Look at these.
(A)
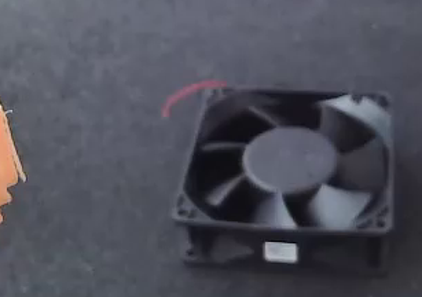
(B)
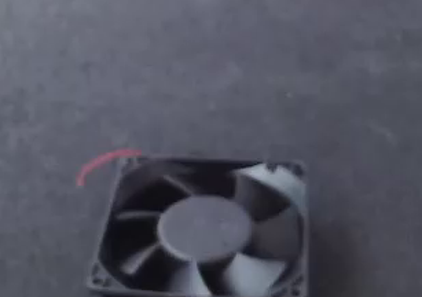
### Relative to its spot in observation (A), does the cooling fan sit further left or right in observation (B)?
left

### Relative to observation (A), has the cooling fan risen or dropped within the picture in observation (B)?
dropped

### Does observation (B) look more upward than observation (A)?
yes

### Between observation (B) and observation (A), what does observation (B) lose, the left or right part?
left

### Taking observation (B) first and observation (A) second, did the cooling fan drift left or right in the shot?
right

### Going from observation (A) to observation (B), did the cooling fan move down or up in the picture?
down

